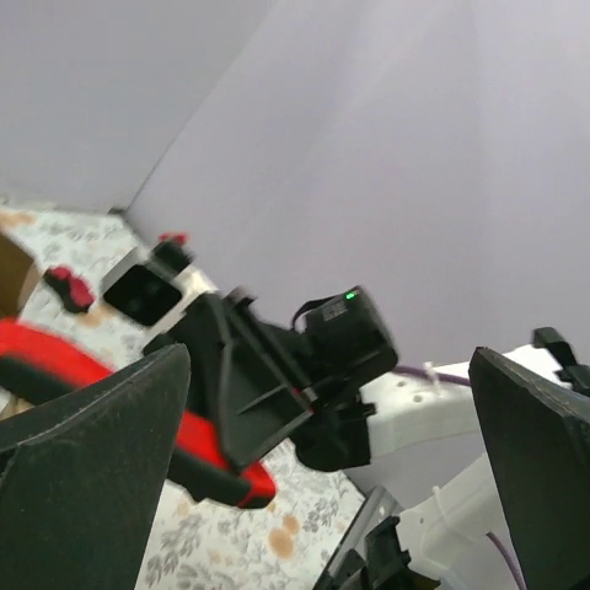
| the red-and-black utility knife at (28,361) offset from the jaw tips along pointing direction | 0.7 centimetres |
| L/R of the red-and-black utility knife at (28,361) w.r.t. gripper | Left |
